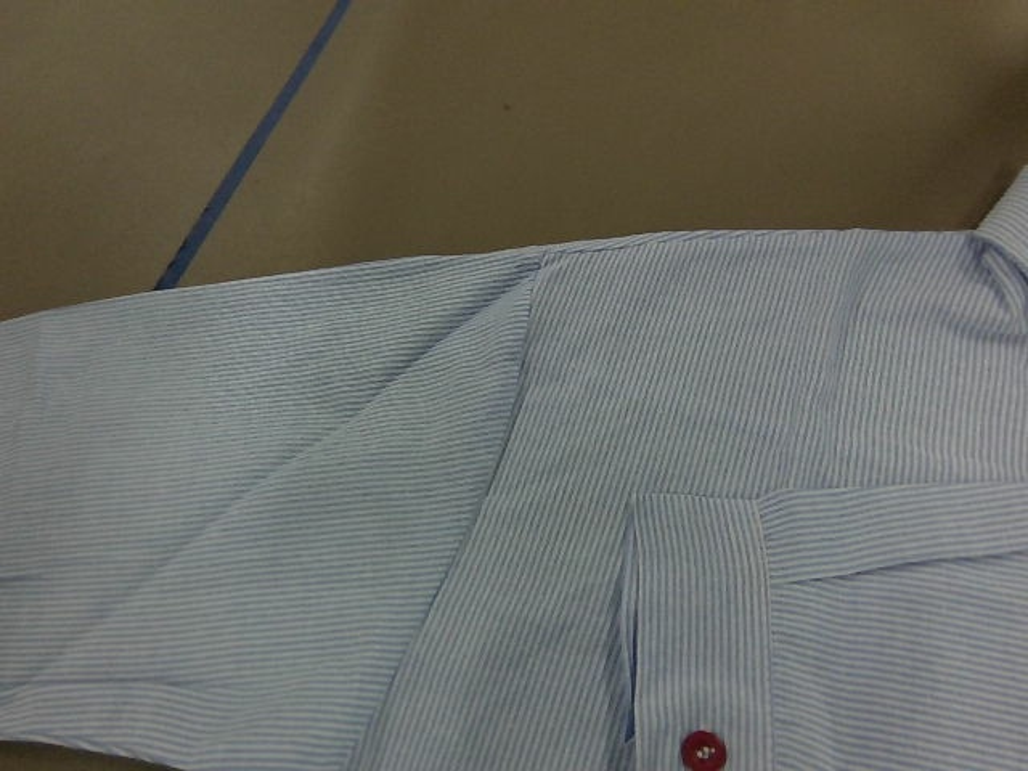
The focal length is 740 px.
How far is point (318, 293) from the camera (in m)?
0.333
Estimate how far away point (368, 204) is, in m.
0.354
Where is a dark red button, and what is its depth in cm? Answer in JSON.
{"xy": [701, 742], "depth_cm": 23.3}
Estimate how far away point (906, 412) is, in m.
0.275
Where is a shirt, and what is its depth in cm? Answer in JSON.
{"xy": [583, 505], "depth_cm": 27.5}
